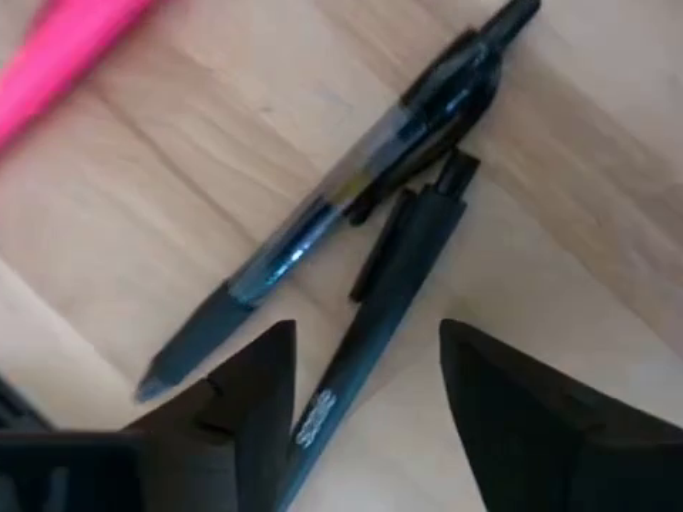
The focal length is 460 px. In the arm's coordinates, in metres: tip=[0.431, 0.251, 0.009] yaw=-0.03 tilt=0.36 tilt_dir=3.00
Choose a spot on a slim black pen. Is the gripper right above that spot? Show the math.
Slim black pen: pixel (367, 334)
Spot straight below the gripper: (368, 336)
Error right in the picture ≈ 0.001 m
Error up in the picture ≈ 0.002 m
Picture right, in the arm's axes = (cos(yaw), sin(yaw)) = (cos(-0.03), sin(-0.03)) = (1.000, -0.030)
Picture up, in the arm's axes = (-sin(yaw), cos(yaw)) = (0.030, 1.000)
Move = error right · picture right + error up · picture up = 0.001 · (1.000, -0.030) + 0.002 · (0.030, 1.000) = (0.001, 0.002) m
Goal = tip + move = (0.431, 0.251) + (0.001, 0.002) = (0.432, 0.253) m
Distance to move = √(0.001² + 0.002²) = 0.002 m
Lined up (within 0.02 m)? 0.002 < 0.02, so yes
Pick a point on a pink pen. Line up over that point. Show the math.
Pink pen: pixel (23, 70)
Spot straight below the gripper: (368, 336)
Error right in the picture ≈ -0.089 m
Error up in the picture ≈ 0.059 m
Picture right, in the arm's axes = (cos(yaw), sin(yaw)) = (cos(-0.03), sin(-0.03)) = (1.000, -0.030)
Picture up, in the arm's axes = (-sin(yaw), cos(yaw)) = (0.030, 1.000)
Move = error right · picture right + error up · picture up = -0.089 · (1.000, -0.030) + 0.059 · (0.030, 1.000) = (-0.087, 0.062) m
Goal = tip + move = (0.431, 0.251) + (-0.087, 0.062) = (0.344, 0.313) m
Distance to move = √((-0.087)² + 0.062²) = 0.107 m
Already lined up (within 0.02 m)? 0.107 ≥ 0.02, so no
